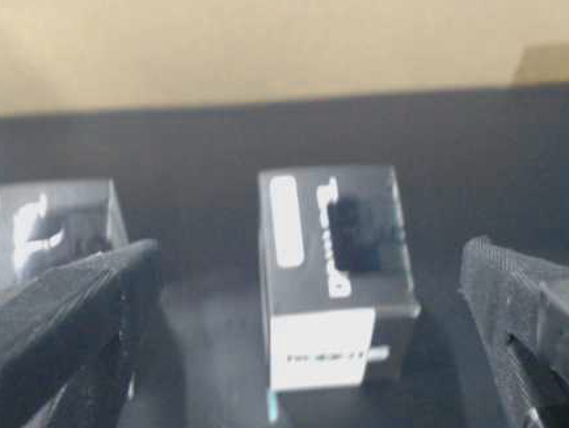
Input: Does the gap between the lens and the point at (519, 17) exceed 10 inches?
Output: Yes.
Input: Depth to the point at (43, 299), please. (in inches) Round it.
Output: 4
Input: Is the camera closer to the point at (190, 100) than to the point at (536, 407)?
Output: No.
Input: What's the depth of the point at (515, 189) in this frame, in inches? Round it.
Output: 14
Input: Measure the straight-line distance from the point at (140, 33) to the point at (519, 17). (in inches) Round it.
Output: 6
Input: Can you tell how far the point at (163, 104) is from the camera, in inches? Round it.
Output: 15
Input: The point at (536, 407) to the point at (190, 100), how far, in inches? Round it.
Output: 11
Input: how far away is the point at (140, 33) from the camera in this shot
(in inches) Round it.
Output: 14
